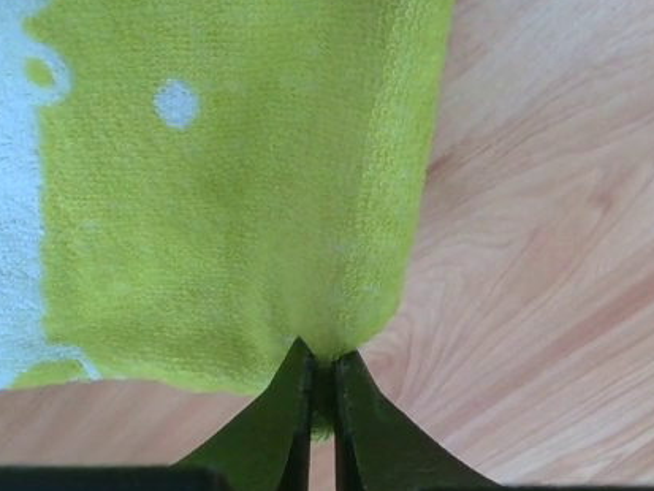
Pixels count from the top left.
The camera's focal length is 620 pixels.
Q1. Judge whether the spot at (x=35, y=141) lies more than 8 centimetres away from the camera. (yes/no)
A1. Yes.

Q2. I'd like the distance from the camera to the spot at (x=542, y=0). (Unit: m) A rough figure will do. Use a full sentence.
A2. The distance between the lens and the spot at (x=542, y=0) is 0.14 metres.

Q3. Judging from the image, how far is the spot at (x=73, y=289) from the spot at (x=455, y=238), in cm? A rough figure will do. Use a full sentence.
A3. The spot at (x=73, y=289) and the spot at (x=455, y=238) are 10 centimetres apart.

